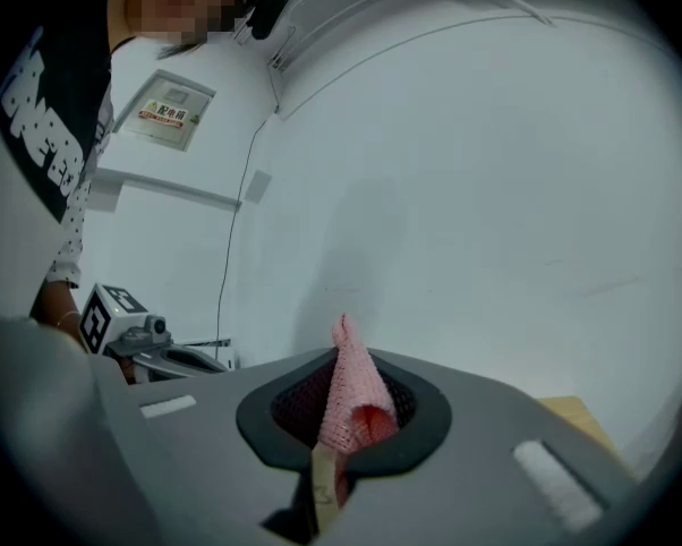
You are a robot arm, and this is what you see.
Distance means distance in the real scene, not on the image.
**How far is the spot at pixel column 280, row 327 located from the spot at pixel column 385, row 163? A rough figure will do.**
76cm.

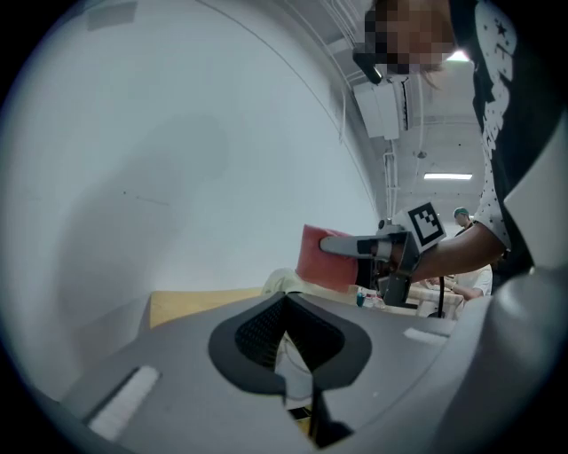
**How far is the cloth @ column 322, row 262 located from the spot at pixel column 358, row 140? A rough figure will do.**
264cm.

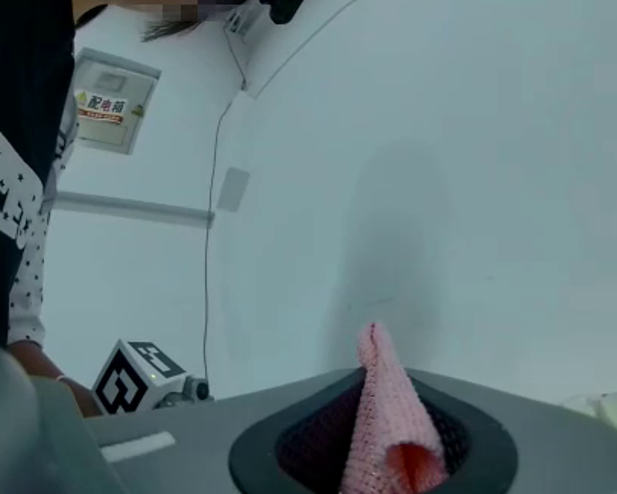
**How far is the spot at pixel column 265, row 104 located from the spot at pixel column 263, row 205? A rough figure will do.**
55cm.

